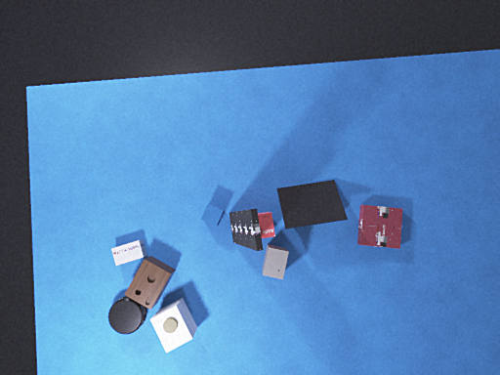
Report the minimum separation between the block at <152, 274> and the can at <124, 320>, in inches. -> 0.3 inches
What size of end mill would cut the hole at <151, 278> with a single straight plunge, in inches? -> 0.8 inches
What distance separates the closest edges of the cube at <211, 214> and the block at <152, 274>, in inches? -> 5.7 inches
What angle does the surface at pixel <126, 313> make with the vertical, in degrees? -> 90 deg
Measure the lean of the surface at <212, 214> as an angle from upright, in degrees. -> 90 deg
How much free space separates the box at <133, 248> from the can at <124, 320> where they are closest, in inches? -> 3.2 inches
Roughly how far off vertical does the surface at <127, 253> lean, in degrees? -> 90 deg
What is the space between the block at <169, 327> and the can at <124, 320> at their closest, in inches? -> 1.1 inches
